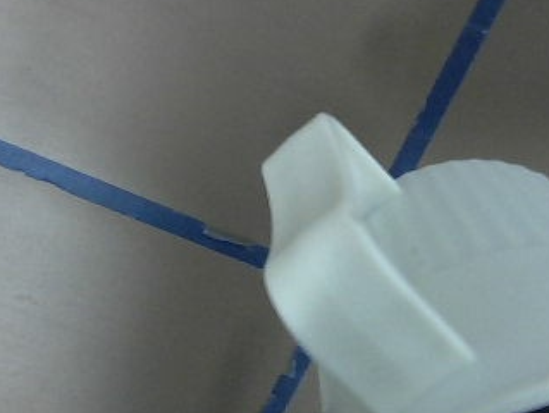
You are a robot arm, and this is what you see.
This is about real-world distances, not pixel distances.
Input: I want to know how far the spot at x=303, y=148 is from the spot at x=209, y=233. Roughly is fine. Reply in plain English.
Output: My estimate is 157mm.
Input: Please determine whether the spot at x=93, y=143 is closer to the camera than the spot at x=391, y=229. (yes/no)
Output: no
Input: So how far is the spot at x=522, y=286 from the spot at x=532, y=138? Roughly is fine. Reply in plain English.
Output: approx 210mm
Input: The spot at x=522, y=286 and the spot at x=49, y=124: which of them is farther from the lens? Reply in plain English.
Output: The spot at x=49, y=124 is farther.
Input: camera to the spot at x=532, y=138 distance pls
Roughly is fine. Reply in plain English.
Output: Estimated at 328mm.
